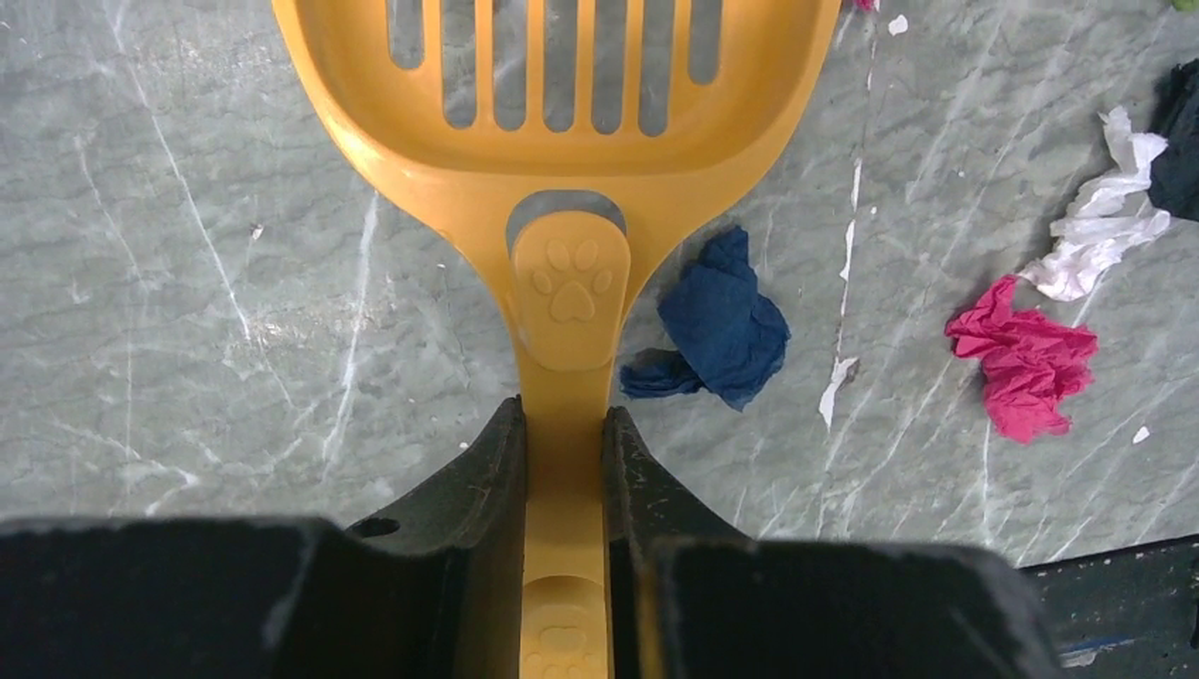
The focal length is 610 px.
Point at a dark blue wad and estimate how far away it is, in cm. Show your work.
Pixel: (721, 326)
Edges: (663, 296), (771, 376)
Size in pixels = sqrt((771 - 663)**2 + (376 - 296)**2) = 134 px
True size ~ 4.7 cm
Distance from the camera = focal length * true size / size in pixels = 610 * 4.7 / 134 = 21.4 cm
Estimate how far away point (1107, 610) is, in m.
0.342
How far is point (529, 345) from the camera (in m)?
0.120
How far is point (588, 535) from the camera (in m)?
0.144
